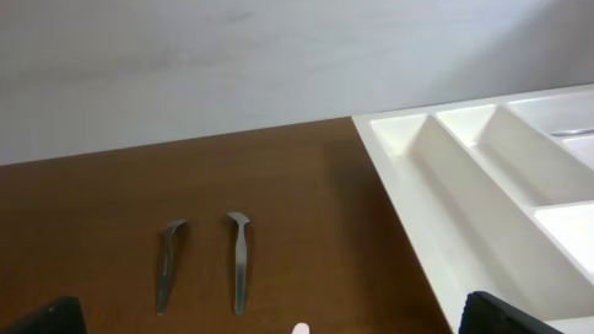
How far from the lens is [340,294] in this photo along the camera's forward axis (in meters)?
0.32

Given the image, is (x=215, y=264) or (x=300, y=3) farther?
(x=300, y=3)

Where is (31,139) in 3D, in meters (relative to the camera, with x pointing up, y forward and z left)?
(0.044, 0.607, 0.421)

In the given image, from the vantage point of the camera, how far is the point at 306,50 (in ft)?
1.90

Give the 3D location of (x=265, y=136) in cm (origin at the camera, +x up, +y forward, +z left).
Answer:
(4.5, 59.6, 4.7)

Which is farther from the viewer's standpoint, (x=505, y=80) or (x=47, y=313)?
(x=505, y=80)

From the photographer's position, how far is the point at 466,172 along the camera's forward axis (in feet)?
1.28

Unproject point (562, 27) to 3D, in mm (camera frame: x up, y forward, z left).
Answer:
(200, 592, -381)

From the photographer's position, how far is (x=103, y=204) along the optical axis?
477mm

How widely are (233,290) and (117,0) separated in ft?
1.40

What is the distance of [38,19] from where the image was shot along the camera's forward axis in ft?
1.74

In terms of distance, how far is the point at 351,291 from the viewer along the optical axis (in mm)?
319

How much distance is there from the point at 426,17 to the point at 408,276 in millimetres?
397

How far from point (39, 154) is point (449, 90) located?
654 millimetres

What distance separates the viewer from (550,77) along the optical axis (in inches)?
24.61

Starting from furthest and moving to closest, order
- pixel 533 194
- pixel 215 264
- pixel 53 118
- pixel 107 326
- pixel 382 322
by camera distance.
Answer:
pixel 53 118, pixel 533 194, pixel 215 264, pixel 107 326, pixel 382 322

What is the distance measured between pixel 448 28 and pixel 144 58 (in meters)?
0.44

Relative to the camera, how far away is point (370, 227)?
1.264 ft

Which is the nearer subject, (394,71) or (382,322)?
(382,322)

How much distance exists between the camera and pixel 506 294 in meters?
0.31

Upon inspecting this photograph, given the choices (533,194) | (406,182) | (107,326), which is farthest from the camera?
(406,182)

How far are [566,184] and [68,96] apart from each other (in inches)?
25.00

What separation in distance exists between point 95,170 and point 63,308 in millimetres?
543
